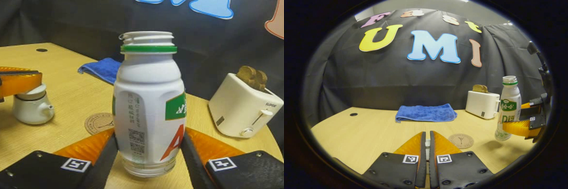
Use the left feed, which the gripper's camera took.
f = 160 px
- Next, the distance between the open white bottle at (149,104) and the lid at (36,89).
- 181 mm
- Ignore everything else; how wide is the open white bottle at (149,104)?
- 52 mm
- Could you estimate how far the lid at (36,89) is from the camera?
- 191 mm
